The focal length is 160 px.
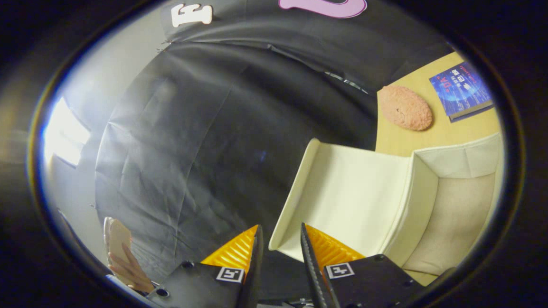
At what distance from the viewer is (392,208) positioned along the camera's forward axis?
0.172 m

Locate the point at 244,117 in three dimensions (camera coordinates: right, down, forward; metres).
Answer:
(-0.111, -0.156, 0.563)

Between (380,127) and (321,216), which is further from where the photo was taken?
(380,127)

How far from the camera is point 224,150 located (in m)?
0.533

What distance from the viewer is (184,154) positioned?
50.6cm

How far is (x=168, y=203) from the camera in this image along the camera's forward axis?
17.80 inches

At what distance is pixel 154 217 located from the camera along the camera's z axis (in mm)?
422

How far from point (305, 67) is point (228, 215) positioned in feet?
2.597

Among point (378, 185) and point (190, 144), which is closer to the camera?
point (378, 185)

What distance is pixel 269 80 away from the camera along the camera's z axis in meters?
0.603

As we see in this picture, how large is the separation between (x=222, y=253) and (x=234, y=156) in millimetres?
470

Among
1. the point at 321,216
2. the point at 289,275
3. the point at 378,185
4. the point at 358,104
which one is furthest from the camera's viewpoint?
the point at 358,104

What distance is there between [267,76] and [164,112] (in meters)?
0.473

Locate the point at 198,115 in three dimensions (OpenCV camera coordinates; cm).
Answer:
(-29.2, -17.6, 54.2)

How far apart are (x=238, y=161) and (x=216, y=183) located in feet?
0.391

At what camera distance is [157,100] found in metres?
0.531

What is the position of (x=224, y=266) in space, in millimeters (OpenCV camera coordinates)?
(-30, 75, 65)

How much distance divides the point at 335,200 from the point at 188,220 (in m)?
0.497

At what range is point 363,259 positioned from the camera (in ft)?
0.185

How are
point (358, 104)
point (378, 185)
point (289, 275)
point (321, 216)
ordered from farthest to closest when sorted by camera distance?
point (358, 104) > point (289, 275) > point (321, 216) > point (378, 185)

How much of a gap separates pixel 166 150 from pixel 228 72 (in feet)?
1.508

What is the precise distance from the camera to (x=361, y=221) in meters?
0.195

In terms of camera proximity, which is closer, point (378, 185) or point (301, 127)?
point (378, 185)
